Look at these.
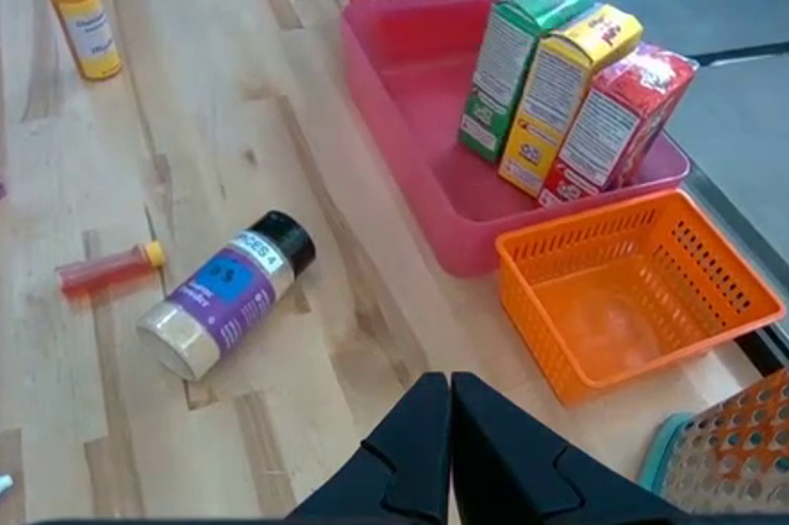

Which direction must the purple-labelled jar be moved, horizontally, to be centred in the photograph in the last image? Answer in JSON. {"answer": "right"}
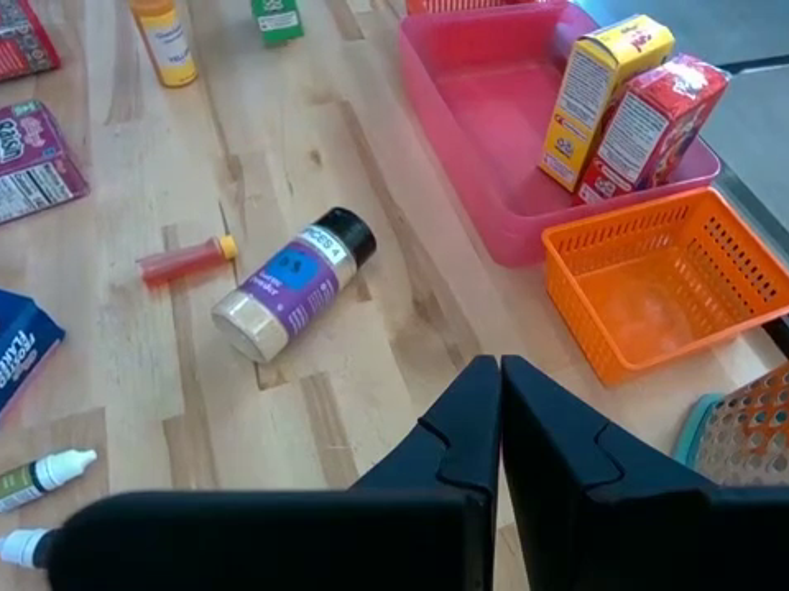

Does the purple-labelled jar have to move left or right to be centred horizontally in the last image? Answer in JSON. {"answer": "right"}
